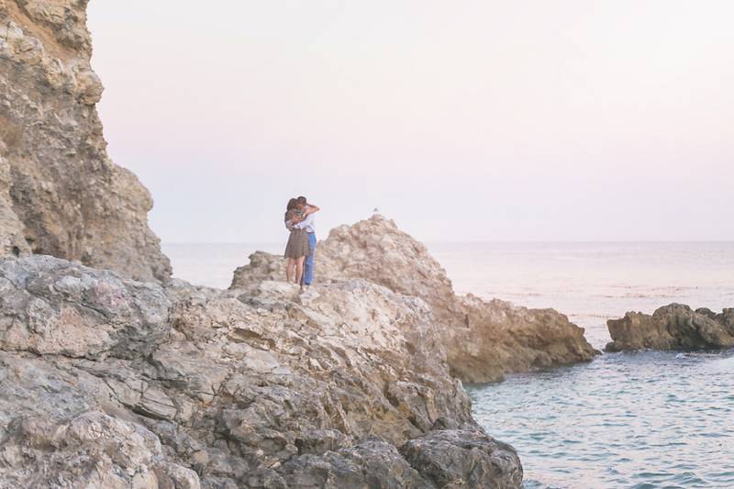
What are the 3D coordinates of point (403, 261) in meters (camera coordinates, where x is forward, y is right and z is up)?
(33.97, 1.75, -0.80)

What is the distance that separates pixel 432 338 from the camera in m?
16.6

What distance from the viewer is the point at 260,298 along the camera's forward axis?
1441 cm

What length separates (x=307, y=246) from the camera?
17391 millimetres

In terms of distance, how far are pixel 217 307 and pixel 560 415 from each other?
1417 cm

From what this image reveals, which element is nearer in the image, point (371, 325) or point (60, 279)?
point (60, 279)

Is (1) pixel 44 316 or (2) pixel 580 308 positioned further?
(2) pixel 580 308

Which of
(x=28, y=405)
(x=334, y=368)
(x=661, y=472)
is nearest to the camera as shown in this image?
(x=28, y=405)

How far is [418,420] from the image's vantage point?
13.9 metres

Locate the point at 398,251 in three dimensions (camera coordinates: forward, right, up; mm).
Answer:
(34438, 1547, -359)

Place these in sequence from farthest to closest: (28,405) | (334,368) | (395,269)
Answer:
1. (395,269)
2. (334,368)
3. (28,405)

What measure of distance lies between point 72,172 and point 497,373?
63.3ft

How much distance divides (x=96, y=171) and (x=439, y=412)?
11.8m

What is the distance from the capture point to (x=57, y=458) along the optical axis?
7.94 metres

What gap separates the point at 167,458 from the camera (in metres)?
9.24

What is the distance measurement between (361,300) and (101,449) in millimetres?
8088

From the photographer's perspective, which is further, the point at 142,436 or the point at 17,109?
the point at 17,109

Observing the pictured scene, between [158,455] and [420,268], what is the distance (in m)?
25.9

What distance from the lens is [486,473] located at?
464 inches

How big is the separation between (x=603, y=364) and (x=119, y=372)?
1063 inches

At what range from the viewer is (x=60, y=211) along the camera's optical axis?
18.5 m

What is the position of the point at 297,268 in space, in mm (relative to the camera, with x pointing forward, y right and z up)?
(17375, -1708, -588)

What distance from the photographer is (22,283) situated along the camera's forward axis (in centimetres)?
1026
